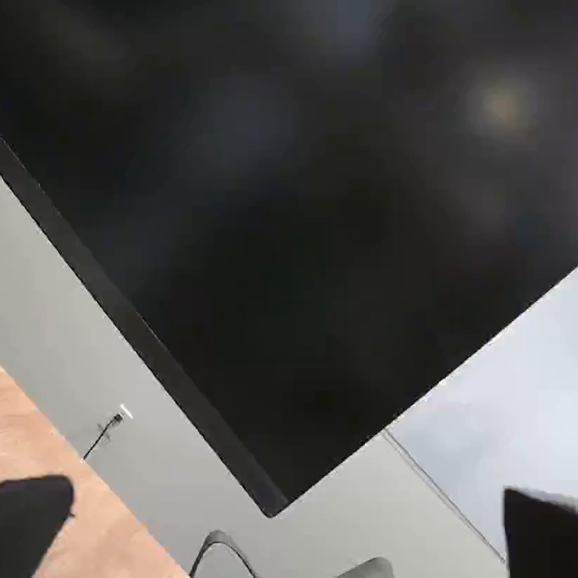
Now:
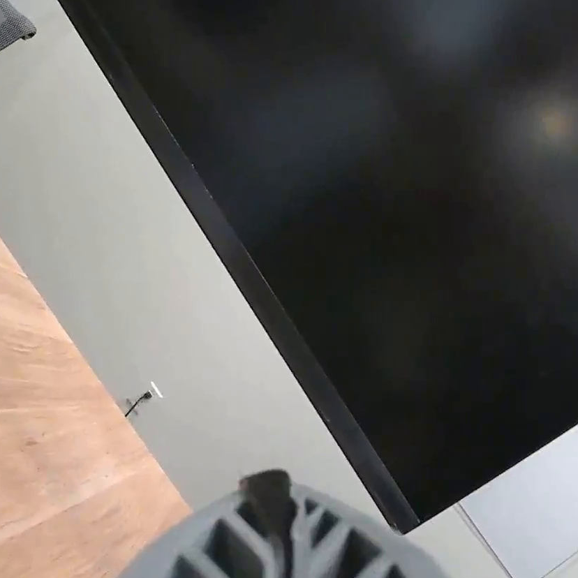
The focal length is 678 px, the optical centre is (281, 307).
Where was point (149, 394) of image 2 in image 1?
[119, 416]
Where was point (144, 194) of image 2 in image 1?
hidden
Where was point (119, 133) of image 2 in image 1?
hidden
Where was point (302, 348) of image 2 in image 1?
[160, 348]
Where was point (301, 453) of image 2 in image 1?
hidden
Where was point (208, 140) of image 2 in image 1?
[52, 160]
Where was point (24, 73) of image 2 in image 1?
out of view
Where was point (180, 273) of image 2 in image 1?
hidden
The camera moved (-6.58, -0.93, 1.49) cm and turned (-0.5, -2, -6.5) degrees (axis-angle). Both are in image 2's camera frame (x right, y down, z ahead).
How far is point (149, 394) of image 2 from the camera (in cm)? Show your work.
In image 1: (119, 416)
Lens distortion: small
Corrected for the turn = (119, 416) rotated by (0.5, 2, 6.5) degrees = (133, 392)
Shift in x = 133 - 149 = -16 px
Pixels from centre = 133 - 281 = -148 px
Depth = (focal length × move right - pixels from centre × move ahead) / shift = (678 × (-6.58) - (-148) × 1.49) / (-16) = (-4461.24 - (-220.52)) / (-16) = -4240.72 / (-16) = 265.0 cm
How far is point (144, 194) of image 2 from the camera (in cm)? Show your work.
In image 1: hidden, so can't triangulate
Estimated depth ≈ 275.2 cm
